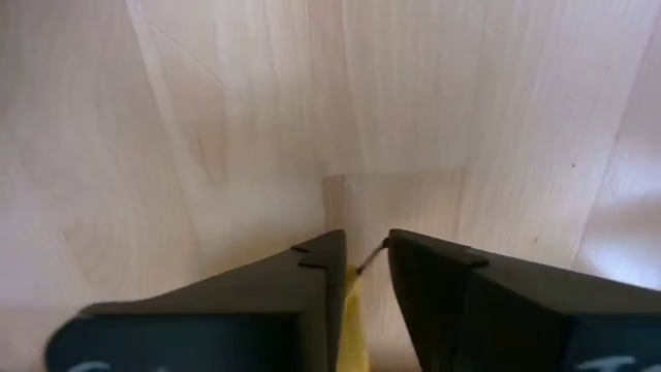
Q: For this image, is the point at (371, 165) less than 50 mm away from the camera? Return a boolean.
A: False
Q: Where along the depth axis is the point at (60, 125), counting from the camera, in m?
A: 0.095 m
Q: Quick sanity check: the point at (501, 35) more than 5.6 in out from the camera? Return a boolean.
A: False
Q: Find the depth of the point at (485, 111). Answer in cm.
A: 9.8 cm
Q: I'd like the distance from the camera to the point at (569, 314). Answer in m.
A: 0.040 m
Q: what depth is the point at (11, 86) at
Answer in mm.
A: 91 mm
